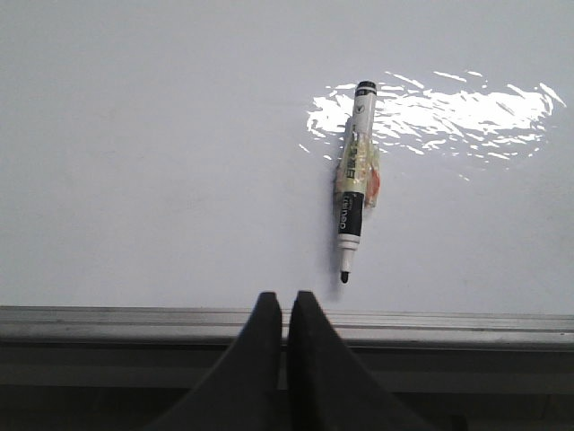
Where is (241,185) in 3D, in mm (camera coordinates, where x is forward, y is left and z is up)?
(306, 32, 8)

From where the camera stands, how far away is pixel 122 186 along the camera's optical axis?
0.997ft

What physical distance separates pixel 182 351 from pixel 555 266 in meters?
0.248

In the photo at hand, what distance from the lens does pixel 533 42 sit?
1.137ft

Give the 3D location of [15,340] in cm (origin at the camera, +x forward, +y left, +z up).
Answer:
(26.9, 16.4, -8.6)

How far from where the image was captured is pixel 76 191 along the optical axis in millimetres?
302

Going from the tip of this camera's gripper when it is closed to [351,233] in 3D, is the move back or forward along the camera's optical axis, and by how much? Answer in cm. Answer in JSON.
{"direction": "forward", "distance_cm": 15.7}

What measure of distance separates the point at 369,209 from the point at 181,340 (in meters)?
0.147

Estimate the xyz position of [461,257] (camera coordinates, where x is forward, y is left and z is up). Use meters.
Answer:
(0.295, -0.115, -0.040)

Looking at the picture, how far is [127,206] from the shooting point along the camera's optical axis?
0.982 feet

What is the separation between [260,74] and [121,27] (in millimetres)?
114

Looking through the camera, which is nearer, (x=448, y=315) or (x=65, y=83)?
(x=448, y=315)

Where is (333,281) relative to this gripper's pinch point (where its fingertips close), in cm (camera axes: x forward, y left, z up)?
(17.1, -3.0, -2.2)

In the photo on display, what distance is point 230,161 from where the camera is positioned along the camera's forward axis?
0.312 m

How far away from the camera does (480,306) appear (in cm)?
28.6

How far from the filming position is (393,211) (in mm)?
303

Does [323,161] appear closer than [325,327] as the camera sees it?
No

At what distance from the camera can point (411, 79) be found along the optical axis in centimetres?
33.5

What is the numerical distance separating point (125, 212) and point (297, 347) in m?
0.236

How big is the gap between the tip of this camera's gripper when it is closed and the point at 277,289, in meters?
0.171

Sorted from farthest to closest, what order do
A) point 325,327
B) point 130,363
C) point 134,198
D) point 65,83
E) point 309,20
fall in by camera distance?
point 309,20
point 65,83
point 134,198
point 130,363
point 325,327

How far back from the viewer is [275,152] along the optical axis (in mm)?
315

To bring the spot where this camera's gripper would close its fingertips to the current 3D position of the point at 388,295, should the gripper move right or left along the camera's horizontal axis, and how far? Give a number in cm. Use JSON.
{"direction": "right", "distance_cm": 6.6}

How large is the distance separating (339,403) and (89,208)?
272mm

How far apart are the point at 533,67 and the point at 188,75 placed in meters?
0.261

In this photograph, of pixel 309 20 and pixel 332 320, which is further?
pixel 309 20

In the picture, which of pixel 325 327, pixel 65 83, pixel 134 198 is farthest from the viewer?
pixel 65 83
